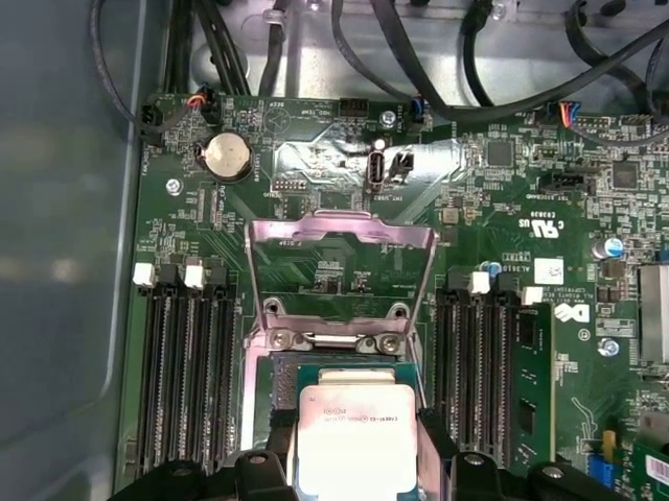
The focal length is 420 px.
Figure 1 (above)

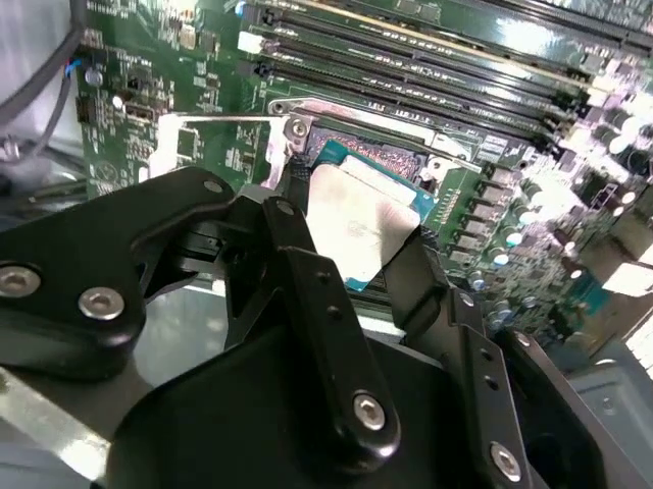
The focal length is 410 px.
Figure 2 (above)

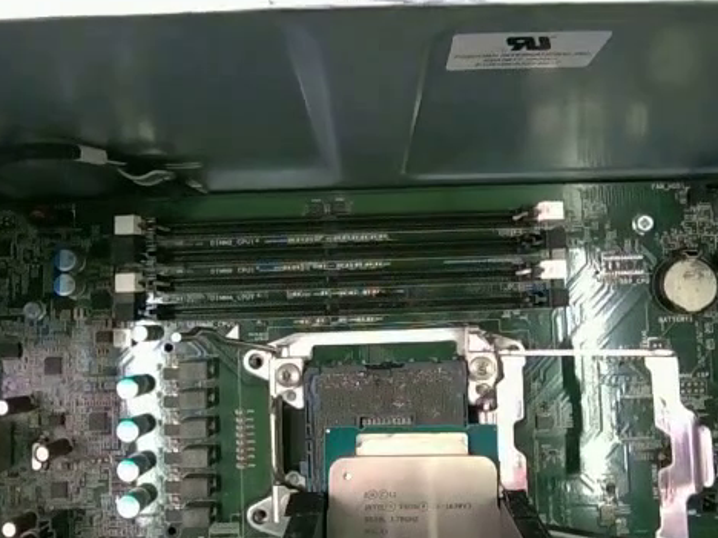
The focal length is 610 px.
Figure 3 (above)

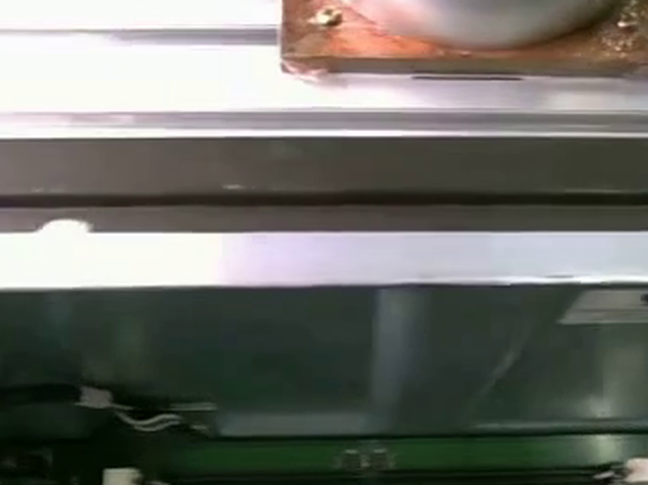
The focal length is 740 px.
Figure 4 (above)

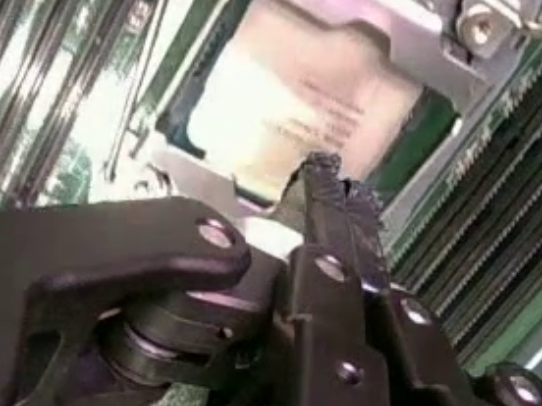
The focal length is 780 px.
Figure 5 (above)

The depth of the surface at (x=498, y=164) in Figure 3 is two hundred nine millimetres.
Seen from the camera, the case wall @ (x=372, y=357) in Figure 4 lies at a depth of one hundred fifty-three millimetres.
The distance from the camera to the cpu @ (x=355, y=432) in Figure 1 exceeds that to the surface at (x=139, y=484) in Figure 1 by fifty-three millimetres.
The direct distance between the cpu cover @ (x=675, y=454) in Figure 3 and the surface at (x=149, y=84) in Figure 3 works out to one hundred seventy-four millimetres.
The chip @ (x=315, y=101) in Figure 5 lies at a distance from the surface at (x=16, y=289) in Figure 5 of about one hundred six millimetres.
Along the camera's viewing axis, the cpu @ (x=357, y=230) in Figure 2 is one hundred forty-nine millimetres out.
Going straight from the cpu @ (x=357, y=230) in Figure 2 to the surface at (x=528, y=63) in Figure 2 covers one hundred ten millimetres.
